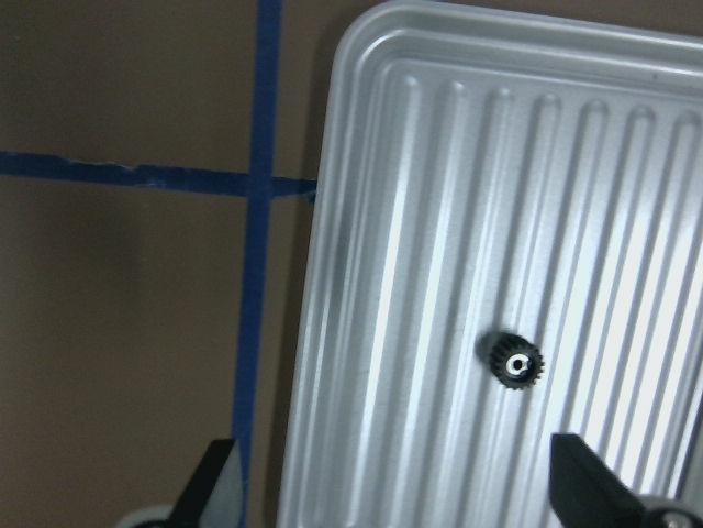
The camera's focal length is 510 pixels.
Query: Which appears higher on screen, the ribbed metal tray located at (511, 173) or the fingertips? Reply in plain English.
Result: In the image, the ribbed metal tray located at (511, 173) appears higher than the fingertips.
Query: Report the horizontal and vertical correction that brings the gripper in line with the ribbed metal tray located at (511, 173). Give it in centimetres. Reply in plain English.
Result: 5.5 cm right and 8.9 cm up, then it's aligned.
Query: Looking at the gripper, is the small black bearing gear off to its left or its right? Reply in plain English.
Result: The small black bearing gear? right.
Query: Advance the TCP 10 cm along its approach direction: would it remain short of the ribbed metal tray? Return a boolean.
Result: False
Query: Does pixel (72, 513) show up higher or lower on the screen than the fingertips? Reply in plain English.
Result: In the image, pixel (72, 513) appears lower than the fingertips.
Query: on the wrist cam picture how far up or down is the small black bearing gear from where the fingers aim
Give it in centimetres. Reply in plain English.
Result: That's 1.1 cm up, gripper frame.
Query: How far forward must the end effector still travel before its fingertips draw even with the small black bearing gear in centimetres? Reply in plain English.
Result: 6.2 cm.
